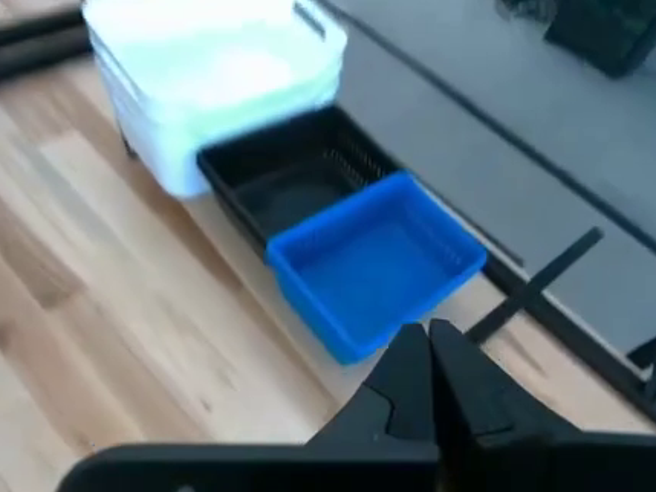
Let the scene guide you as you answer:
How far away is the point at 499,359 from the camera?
0.48 metres

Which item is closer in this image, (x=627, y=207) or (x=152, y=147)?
(x=152, y=147)

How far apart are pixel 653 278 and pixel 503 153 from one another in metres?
0.74

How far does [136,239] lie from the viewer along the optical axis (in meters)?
0.50

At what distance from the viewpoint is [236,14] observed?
49.3cm

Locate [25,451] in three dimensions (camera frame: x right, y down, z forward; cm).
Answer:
(-22.7, 15.5, 38.5)

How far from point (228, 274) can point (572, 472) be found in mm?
472

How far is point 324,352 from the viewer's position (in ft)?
1.53

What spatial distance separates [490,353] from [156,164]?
0.36 m

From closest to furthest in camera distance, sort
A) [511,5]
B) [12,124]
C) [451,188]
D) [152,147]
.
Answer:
[152,147] → [12,124] → [451,188] → [511,5]

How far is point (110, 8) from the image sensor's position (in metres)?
0.44

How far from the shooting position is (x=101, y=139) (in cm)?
56.9

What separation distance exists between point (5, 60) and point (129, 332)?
37.6 cm

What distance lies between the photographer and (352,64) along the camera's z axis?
2155 mm

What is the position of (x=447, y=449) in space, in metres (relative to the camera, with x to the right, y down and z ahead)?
(0.019, 0.033, 0.077)

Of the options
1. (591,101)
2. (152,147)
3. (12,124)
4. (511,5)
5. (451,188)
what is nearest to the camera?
(152,147)

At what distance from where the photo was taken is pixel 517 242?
1.71 m

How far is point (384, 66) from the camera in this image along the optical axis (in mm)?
2191

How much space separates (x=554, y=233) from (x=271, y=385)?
1.61 meters

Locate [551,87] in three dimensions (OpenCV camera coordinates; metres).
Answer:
(1.087, -0.769, 2.324)

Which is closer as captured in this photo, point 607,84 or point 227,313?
point 227,313

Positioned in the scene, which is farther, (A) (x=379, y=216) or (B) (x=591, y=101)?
(B) (x=591, y=101)

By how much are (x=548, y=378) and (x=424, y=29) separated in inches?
90.40
